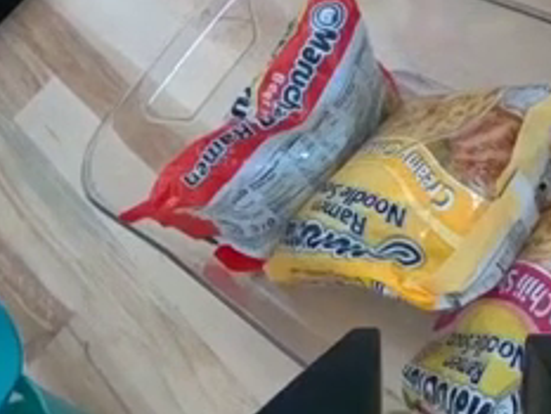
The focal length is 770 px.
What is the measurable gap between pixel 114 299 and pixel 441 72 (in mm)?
227

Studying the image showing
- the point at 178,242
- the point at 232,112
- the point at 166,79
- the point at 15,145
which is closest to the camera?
the point at 232,112

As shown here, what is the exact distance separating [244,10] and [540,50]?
212 mm

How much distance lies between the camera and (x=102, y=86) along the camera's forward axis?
56.0cm

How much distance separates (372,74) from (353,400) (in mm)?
284

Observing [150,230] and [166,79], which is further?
[166,79]

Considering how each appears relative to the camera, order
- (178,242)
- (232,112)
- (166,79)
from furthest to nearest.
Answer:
1. (166,79)
2. (178,242)
3. (232,112)

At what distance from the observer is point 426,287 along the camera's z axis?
0.880ft

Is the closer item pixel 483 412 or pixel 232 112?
pixel 483 412

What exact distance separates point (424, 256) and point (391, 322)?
92 millimetres

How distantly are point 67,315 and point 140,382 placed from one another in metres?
0.077

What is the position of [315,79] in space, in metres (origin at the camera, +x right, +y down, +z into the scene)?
(0.018, -0.053, 0.321)

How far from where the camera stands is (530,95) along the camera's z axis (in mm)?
284

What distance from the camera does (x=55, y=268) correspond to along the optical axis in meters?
0.497

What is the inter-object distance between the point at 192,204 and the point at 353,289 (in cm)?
10.1

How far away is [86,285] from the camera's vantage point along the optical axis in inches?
18.76

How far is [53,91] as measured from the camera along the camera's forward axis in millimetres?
587

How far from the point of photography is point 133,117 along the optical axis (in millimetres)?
529

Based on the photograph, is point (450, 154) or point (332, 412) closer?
point (332, 412)

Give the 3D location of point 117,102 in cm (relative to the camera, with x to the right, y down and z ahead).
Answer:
(-10.5, -7.0, 54.4)

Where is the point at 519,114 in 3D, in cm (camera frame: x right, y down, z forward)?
(9.2, -3.5, 28.1)

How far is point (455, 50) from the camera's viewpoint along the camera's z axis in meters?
0.419

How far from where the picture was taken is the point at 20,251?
52.1cm
